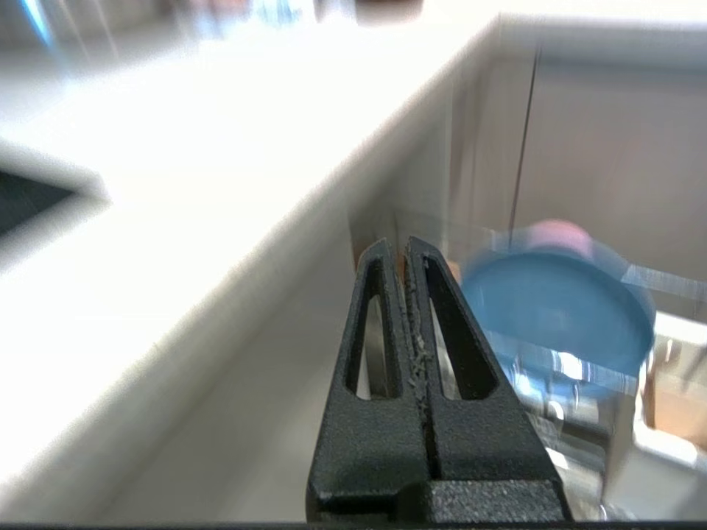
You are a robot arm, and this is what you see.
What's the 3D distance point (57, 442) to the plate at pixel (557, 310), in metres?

Approx. 0.514 metres

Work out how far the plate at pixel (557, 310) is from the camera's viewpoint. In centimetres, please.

Approx. 54.8 centimetres

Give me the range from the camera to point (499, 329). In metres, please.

Approx. 0.560 metres

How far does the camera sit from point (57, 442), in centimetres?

Approx. 16.0 centimetres

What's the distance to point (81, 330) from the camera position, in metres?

Approx. 0.198 metres

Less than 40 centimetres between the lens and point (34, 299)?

Yes

